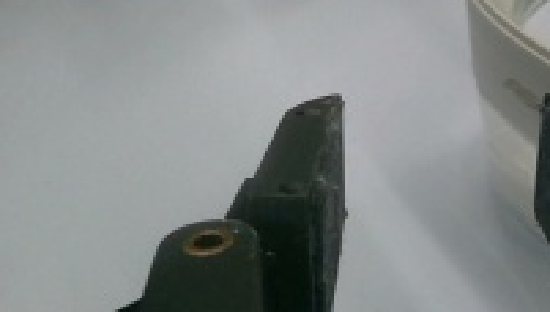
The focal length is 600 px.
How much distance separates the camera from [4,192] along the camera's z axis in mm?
303

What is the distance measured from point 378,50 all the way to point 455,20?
0.038m

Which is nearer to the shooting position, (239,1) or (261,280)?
(261,280)

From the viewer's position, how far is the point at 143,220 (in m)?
0.266

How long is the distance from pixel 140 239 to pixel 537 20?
0.633 ft

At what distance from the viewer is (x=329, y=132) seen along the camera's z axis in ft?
0.314

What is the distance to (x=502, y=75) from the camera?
135 mm

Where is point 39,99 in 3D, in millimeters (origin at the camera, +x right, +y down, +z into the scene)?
(-117, -30, 331)

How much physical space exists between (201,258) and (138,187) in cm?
21.1

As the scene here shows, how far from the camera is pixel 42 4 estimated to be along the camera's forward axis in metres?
0.377

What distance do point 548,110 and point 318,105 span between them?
0.041 meters

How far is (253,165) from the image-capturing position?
26.0 centimetres

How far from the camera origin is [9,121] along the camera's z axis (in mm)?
330

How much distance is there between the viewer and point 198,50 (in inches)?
12.21

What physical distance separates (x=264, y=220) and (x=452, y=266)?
145 mm

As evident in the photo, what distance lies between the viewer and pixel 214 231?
7.6 cm

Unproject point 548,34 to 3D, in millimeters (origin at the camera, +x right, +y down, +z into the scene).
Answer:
(118, -53, 239)

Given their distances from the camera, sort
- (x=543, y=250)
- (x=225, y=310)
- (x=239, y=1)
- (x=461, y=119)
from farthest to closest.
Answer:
(x=239, y=1) → (x=461, y=119) → (x=543, y=250) → (x=225, y=310)

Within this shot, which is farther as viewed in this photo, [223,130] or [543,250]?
[223,130]

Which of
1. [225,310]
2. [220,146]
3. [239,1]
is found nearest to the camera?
[225,310]

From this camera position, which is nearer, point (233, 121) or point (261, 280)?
point (261, 280)

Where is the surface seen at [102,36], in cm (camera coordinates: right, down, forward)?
(-9.1, -6.5, 34.2)

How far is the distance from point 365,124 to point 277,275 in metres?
0.178
